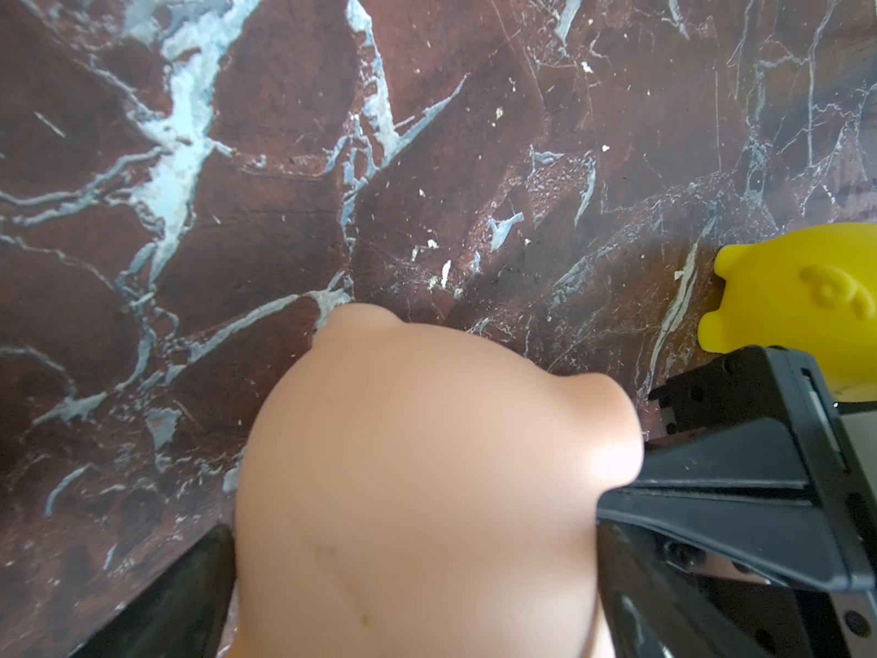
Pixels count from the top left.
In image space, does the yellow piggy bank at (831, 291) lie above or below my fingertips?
The yellow piggy bank at (831, 291) appears above the fingertips in the image.
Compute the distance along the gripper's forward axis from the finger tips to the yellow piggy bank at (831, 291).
I'd say 117 mm.
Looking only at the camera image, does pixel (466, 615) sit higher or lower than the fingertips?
Pixel (466, 615) is lower in the camera image.
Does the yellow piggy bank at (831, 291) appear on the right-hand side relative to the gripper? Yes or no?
yes
